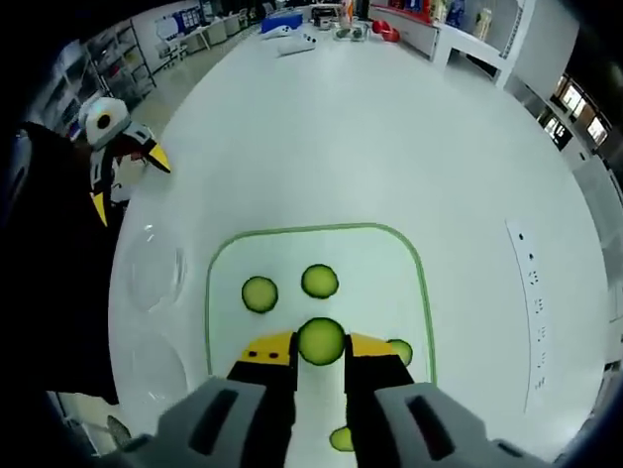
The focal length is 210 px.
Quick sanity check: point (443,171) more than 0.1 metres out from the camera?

Yes

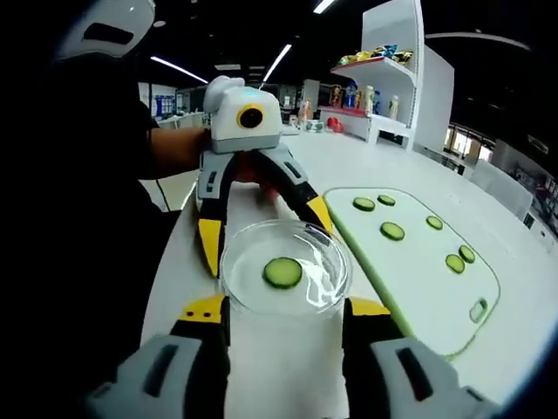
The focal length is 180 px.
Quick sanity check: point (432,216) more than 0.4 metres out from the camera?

No

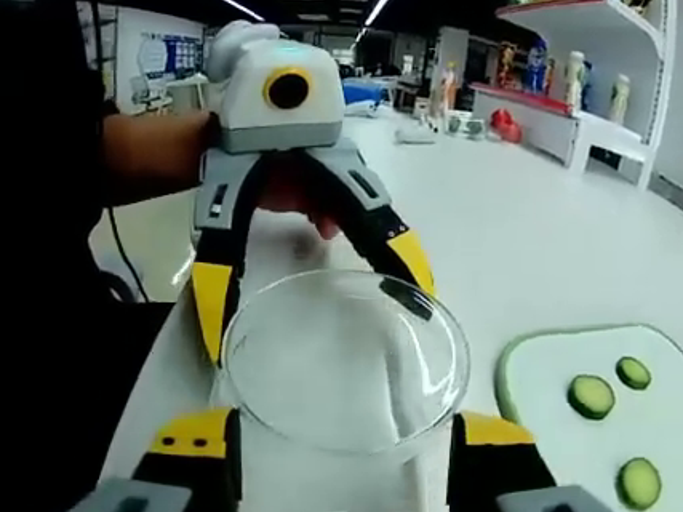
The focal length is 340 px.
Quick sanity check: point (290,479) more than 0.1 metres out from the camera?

Yes

